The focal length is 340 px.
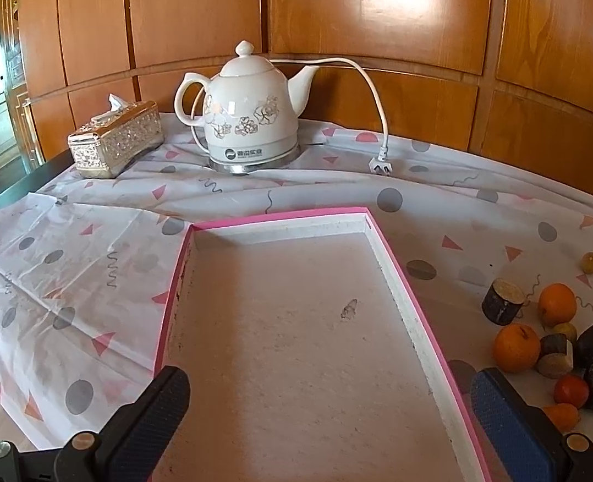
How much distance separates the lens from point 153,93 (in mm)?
725

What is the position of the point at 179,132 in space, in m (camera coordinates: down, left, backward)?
(-0.239, 0.259, -0.683)

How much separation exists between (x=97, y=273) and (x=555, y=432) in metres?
0.408

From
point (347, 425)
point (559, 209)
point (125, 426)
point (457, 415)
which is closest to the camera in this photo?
point (125, 426)

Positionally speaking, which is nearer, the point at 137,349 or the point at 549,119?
the point at 137,349

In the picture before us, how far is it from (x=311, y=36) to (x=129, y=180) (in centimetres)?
39.0

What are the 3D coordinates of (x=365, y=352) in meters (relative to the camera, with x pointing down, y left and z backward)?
(0.083, -0.051, -0.239)

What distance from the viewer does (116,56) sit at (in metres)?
0.694

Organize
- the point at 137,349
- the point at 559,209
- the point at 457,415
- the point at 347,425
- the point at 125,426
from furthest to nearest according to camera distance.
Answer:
the point at 559,209 > the point at 137,349 > the point at 347,425 > the point at 457,415 > the point at 125,426

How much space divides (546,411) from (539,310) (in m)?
0.116

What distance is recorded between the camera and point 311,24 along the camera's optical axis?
1.631 feet

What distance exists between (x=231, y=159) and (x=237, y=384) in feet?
1.201

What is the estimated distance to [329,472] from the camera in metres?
0.167

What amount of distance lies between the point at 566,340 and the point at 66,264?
0.535 m

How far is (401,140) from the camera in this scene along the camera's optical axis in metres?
0.524

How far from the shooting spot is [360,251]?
33.6cm

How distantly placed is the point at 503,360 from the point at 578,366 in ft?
0.294

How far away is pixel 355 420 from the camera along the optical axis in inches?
7.68

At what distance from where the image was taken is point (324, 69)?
0.536m

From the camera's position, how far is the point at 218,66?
621 mm

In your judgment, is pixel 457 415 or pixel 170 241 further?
pixel 170 241

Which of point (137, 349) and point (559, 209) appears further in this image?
point (559, 209)

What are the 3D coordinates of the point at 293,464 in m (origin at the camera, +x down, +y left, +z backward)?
(0.135, 0.005, -0.174)
